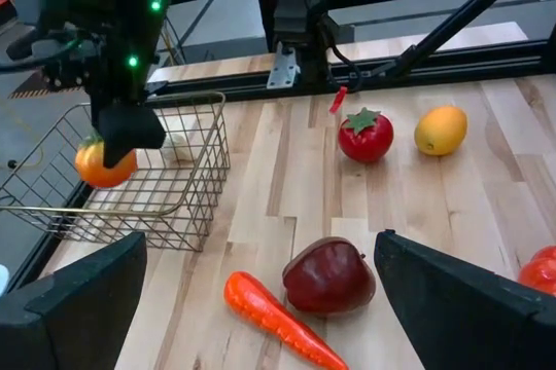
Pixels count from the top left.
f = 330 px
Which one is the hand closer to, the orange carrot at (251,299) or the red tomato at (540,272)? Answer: the orange carrot
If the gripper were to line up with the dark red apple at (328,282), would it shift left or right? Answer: right
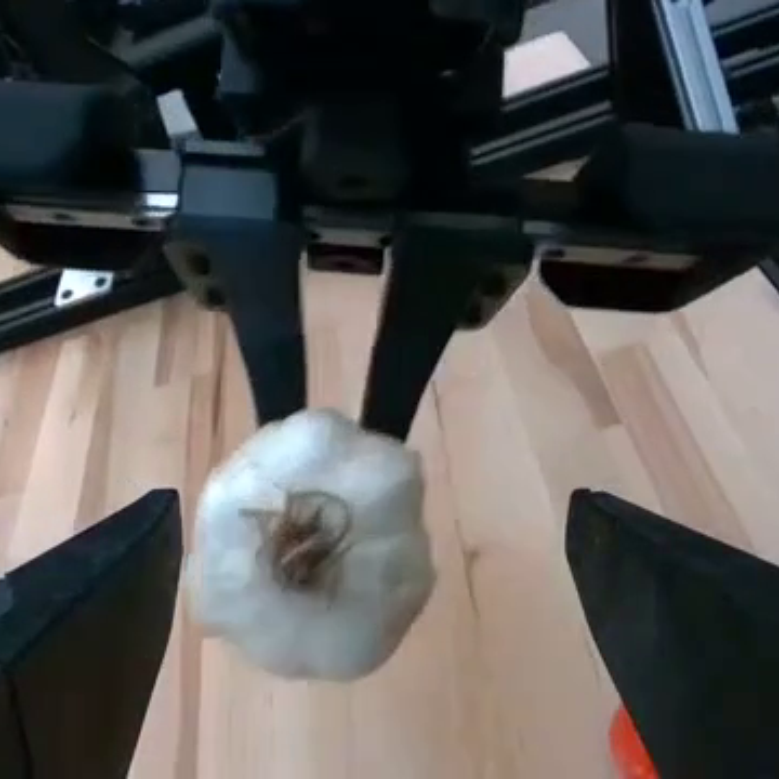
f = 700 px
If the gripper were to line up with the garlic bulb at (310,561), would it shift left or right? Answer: left
